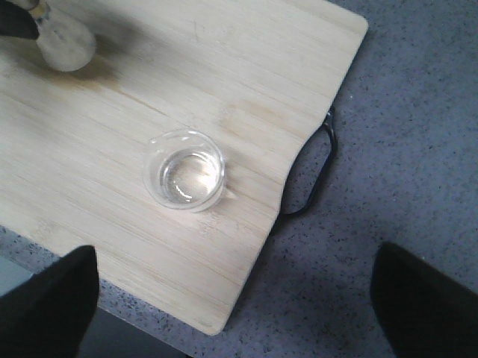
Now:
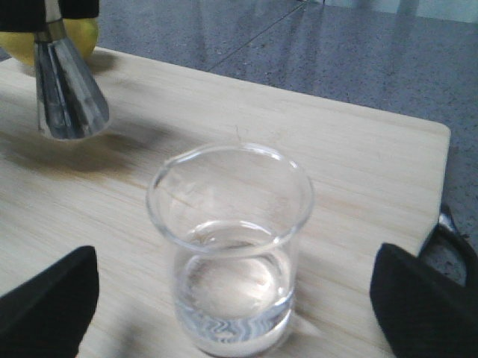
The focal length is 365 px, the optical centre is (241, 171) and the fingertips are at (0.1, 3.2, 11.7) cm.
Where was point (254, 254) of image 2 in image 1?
[205, 156]
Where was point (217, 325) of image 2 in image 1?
[186, 198]
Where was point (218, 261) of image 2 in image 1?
[185, 162]
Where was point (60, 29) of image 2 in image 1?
[41, 10]
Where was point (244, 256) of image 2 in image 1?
[198, 160]
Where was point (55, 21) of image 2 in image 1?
[32, 8]
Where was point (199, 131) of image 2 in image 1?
[164, 29]
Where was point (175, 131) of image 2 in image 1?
[144, 30]
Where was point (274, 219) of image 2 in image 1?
[222, 124]
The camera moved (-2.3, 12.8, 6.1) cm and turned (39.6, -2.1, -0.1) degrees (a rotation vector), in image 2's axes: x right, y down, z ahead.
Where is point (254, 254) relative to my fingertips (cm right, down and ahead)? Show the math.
In image 1: (205, 156)
Lens distortion: small
With the camera's turn undone = (205, 156) rotated by (-39.6, 2.1, 0.1) degrees = (211, 448)
Disparity in y = 448 − 254 = 194 px
Pixels from centre = 448 − 171 = 277 px
Depth = (focal length × move down − pixels from centre × move ahead) ÷ disparity = (365 × 12.8 − 277 × 6.1) ÷ 194 = (4672 − 1689.7) ÷ 194 = 2982.3 ÷ 194 = 15.4 cm
Right of the camera = (x − centre x) × depth ÷ focal length = (254 − 241) × 15.4 ÷ 365 = 0.5 cm
Down from the camera = (y − centre y) × depth ÷ focal length = (254 − 171) × 15.4 ÷ 365 = 3.5 cm
From the fingertips = (right, down, depth) − fingertips = (0.5, 3.5, 15.4) − (0.1, 3.2, 11.7) = (0.4, 0.3, 3.7) cm
Is that point where the fingertips would close? no
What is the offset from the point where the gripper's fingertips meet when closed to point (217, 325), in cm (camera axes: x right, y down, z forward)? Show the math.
In image 1: (186, 198)
Lens distortion: small
With the camera's turn undone = (186, 198) rotated by (-39.6, 2.1, 0.1) degrees = (182, 520)
Disparity in y = 520 − 325 = 195 px
Pixels from centre = 520 − 171 = 349 px
Depth = (focal length × move down − pixels from centre × move ahead) ÷ disparity = (365 × 12.8 − 349 × 6.1) ÷ 195 = (4672 − 2128.9) ÷ 195 = 2543.1 ÷ 195 = 13.0 cm
Right of the camera = (x − centre x) × depth ÷ focal length = (217 − 241) × 13.0 ÷ 365 = -0.9 cm
Down from the camera = (y − centre y) × depth ÷ focal length = (325 − 171) × 13.0 ÷ 365 = 5.5 cm
From the fingertips = (right, down, depth) − fingertips = (-0.9, 5.5, 13.0) − (0.1, 3.2, 11.7) = (-1.0, 2.3, 1.3) cm
Is that point where the fingertips would close? no
